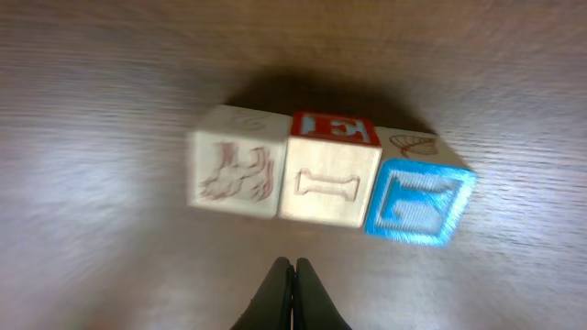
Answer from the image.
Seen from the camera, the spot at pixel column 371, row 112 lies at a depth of 11.2cm.
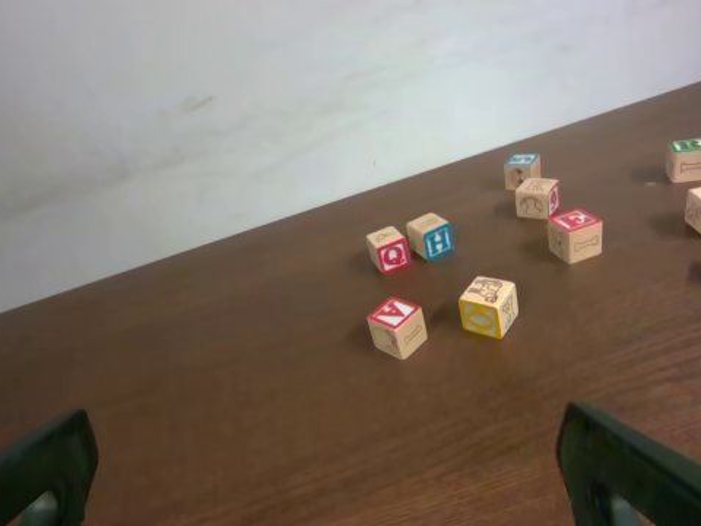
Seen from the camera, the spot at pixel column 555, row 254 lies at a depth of 41.4cm.
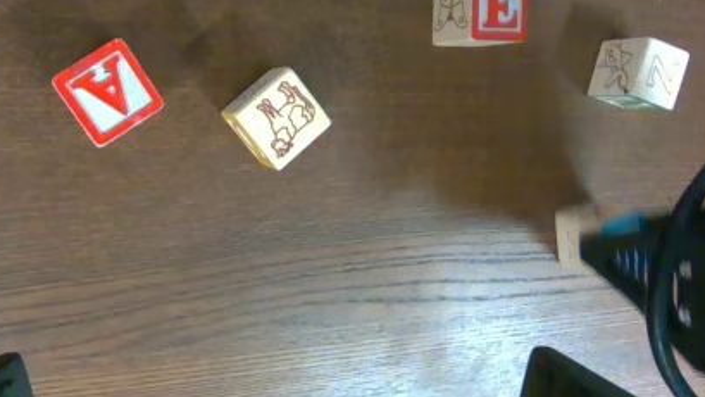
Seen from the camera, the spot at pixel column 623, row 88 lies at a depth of 30.6cm.
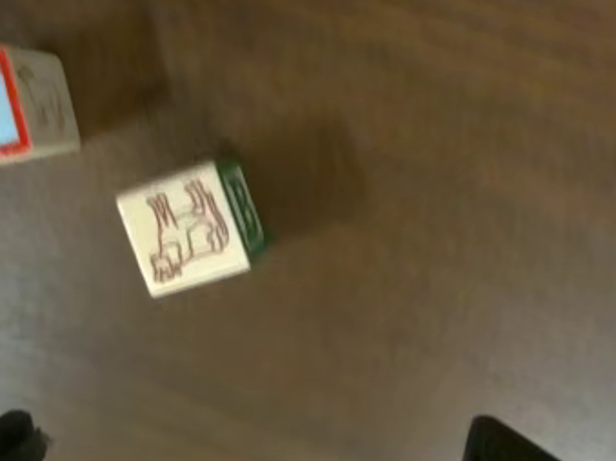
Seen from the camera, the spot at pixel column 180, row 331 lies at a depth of 19.6cm.
